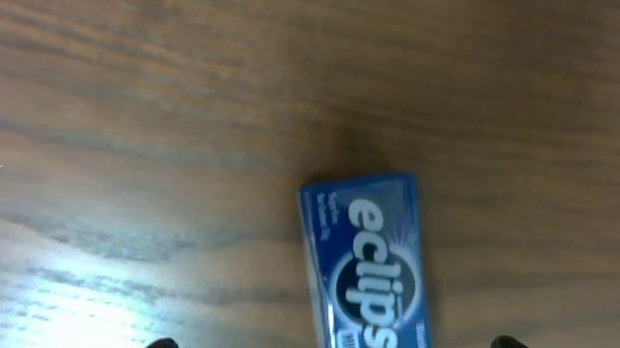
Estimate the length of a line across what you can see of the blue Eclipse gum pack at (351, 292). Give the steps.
Physical size ≈ 3.7 cm
Opposite edges: (313, 297), (422, 284)
Size in pixels = √((422 - 313)² + (297 - 284)²) = 110 px
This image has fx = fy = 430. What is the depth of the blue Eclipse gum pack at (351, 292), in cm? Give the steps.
Depth = focal length · physical size / size in pixels = 430 · 3.7 / 110 = 14.5 cm
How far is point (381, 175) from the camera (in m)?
0.145
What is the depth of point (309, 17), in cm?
14.8
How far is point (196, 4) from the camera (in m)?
0.143
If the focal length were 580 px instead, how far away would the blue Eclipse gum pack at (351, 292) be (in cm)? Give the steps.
Depth = focal length · physical size / size in pixels = 580 · 3.7 / 110 = 19.5 cm
